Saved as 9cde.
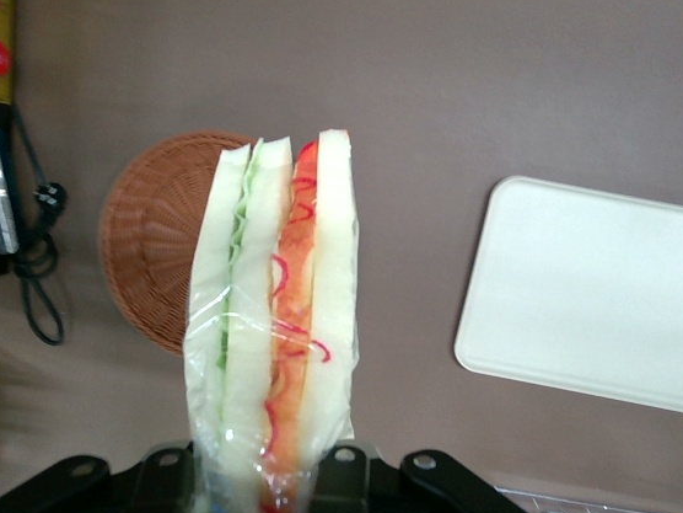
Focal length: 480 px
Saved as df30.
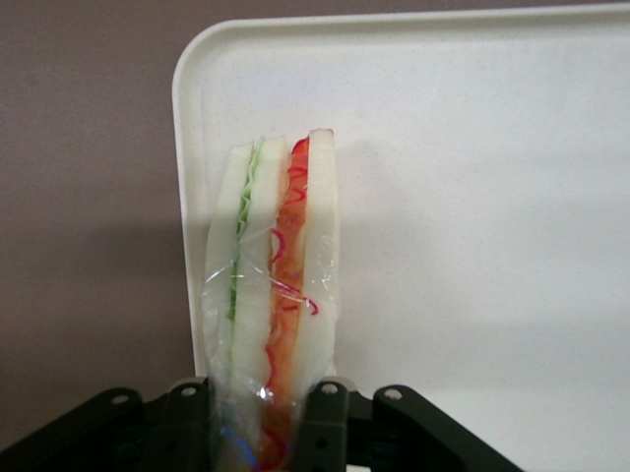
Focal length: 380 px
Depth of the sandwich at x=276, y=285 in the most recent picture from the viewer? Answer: 151 mm.
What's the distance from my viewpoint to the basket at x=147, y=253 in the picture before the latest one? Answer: 639 mm.
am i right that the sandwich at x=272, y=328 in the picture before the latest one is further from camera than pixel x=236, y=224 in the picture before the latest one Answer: Nope.
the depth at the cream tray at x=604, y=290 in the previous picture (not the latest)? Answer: 635 mm.
